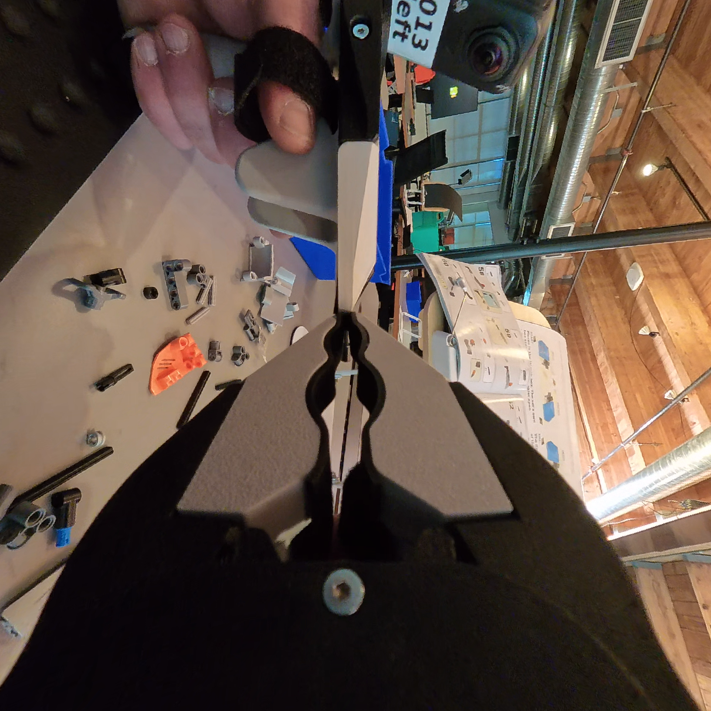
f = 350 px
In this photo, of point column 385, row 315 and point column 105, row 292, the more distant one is point column 385, row 315.
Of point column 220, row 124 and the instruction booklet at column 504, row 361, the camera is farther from the instruction booklet at column 504, row 361.
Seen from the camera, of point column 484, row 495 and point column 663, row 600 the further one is point column 663, row 600.
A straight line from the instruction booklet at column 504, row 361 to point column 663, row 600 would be 591 centimeters long.
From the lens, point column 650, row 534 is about 362 centimeters away.
